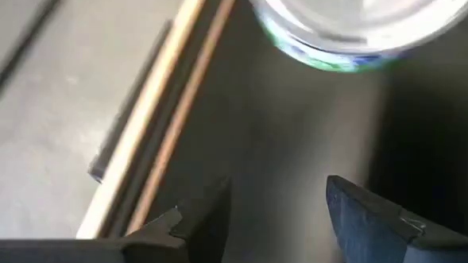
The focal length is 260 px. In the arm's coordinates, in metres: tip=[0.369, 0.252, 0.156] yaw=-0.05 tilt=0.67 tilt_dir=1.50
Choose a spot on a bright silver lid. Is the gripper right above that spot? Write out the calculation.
Bright silver lid: at (357, 24)
Spot straight below the gripper: (266, 207)
Gap right in the picture: about 0.021 m
Gap up in the picture: about 0.042 m
Picture right, in the arm's axes = (cos(yaw), sin(yaw)) = (cos(-0.05), sin(-0.05)) = (0.999, -0.050)
Picture up, in the arm's axes = (-sin(yaw), cos(yaw)) = (0.050, 0.999)
Move = gap right * picture right + gap up * picture up = 0.021 * (0.999, -0.050) + 0.042 * (0.050, 0.999) = (0.023, 0.041) m
Target = tip + move = (0.369, 0.252) + (0.023, 0.041) = (0.392, 0.293) m
Distance to move = sqrt(0.023^2 + 0.041^2) = 0.047 m
Lined up (within 0.02 m)? 0.047 >= 0.02, so no
